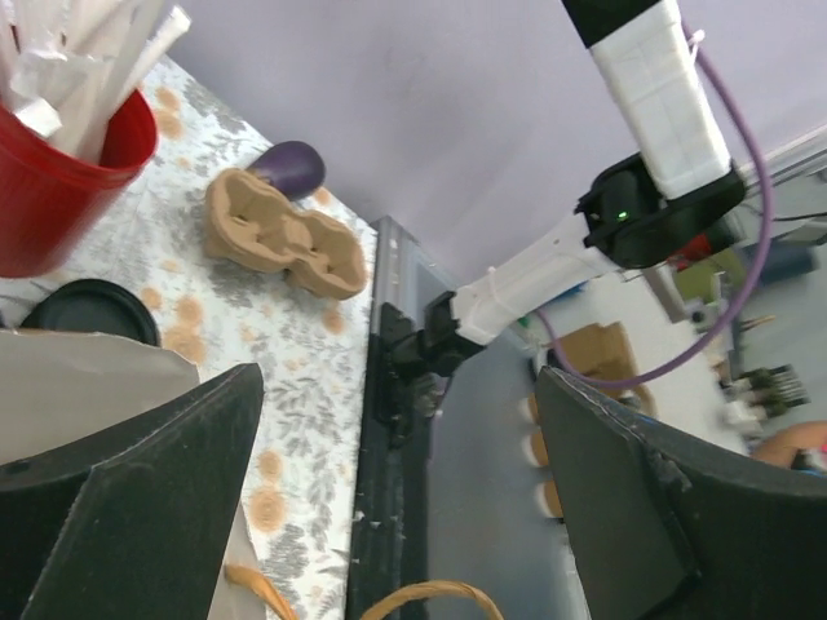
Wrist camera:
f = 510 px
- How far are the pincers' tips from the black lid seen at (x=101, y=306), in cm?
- Approx. 34.7 cm
